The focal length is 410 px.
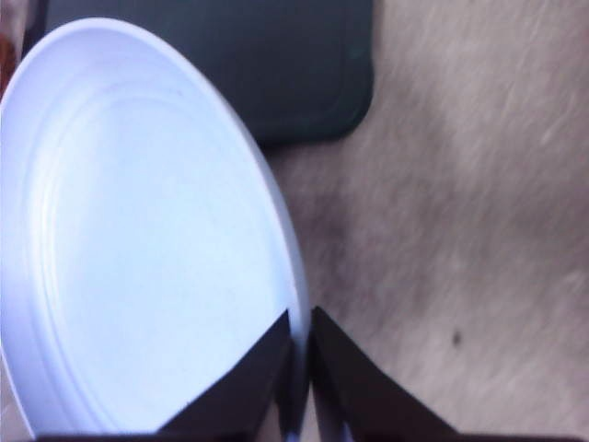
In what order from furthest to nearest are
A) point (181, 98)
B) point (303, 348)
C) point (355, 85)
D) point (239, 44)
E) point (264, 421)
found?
point (239, 44) → point (355, 85) → point (181, 98) → point (303, 348) → point (264, 421)

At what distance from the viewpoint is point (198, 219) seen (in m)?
0.149

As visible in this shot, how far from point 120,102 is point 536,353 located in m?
0.185

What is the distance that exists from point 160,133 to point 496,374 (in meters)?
0.157

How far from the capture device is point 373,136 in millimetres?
195

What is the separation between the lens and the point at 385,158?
191 mm

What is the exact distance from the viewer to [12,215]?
8.36 inches

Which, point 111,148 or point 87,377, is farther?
point 87,377

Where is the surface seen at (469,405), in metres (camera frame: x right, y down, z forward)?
(0.066, 0.073, 0.165)

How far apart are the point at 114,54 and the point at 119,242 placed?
0.079m

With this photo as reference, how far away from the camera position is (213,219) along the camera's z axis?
0.473ft

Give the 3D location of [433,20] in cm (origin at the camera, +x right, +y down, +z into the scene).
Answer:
(5.9, -9.0, 18.9)

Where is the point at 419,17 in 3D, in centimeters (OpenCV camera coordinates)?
(5.4, -9.3, 19.2)

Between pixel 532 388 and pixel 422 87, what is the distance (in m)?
0.130

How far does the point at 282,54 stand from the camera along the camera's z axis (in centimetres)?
21.7

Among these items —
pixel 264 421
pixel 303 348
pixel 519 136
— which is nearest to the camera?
pixel 264 421

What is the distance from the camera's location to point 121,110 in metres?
0.164

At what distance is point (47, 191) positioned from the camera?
20.7cm

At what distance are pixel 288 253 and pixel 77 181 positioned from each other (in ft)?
0.469

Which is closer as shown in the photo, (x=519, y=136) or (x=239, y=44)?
(x=519, y=136)

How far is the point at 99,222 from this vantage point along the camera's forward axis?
19.2 centimetres

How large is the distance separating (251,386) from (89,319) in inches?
6.23

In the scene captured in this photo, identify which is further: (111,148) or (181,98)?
(111,148)
